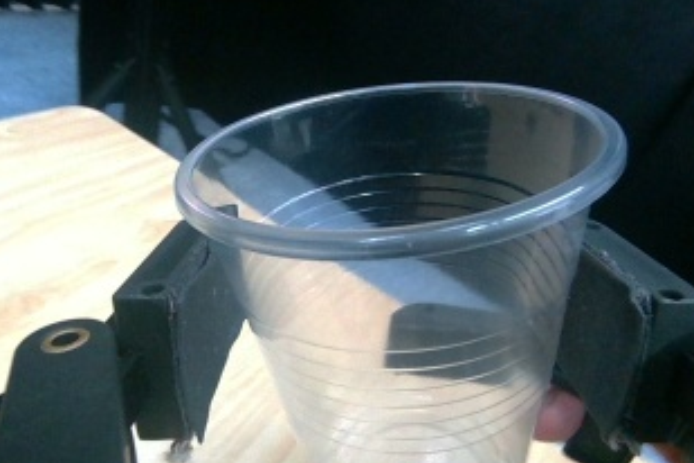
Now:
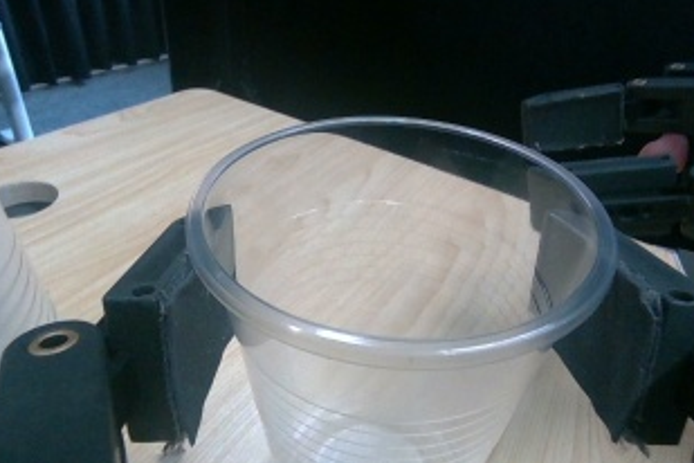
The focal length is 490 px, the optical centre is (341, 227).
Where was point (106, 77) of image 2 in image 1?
[3, 17]
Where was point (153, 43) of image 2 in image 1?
out of view
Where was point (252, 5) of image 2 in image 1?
out of view
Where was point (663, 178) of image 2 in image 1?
moved
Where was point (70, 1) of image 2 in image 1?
out of view
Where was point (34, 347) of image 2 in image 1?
on the gripper
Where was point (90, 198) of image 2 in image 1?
out of view
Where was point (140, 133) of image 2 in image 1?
out of view
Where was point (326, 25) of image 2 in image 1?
[258, 26]
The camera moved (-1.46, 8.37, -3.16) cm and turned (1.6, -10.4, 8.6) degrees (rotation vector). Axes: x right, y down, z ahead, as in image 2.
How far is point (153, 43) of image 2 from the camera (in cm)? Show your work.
Same point in image 1: out of view, so can't triangulate
Estimated depth: about 243.0 cm
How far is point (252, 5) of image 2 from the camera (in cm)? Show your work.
Same point in image 1: out of view, so can't triangulate
Estimated depth: about 142.8 cm
